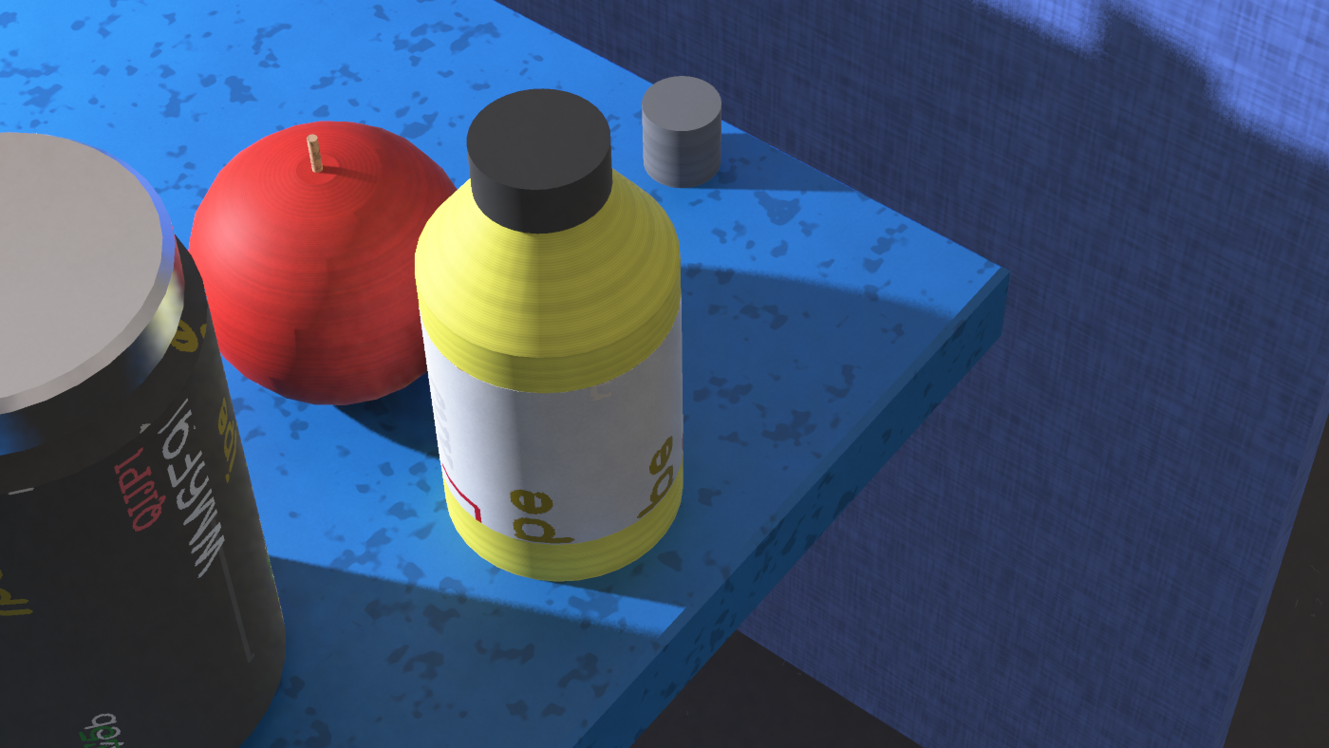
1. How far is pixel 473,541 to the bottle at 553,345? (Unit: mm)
84 mm
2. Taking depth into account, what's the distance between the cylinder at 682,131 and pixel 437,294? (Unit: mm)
142 mm
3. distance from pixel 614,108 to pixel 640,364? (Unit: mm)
169 mm
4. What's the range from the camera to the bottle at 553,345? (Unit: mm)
504 mm
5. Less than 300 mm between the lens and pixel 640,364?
no
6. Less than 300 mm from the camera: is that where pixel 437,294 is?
no
